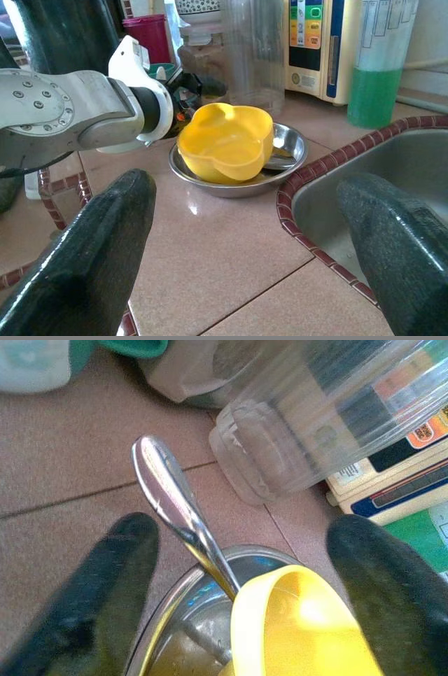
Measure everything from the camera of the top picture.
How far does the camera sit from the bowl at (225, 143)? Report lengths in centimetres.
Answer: It's 35 cm away.
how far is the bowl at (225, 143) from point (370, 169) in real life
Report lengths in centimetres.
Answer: ~21 cm
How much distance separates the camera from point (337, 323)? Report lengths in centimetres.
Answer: Roughly 18 cm from the viewpoint.
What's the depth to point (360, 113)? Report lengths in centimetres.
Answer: I'd estimate 40 cm.
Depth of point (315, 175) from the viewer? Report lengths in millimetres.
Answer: Depth: 339 mm.
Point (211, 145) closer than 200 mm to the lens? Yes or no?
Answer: no
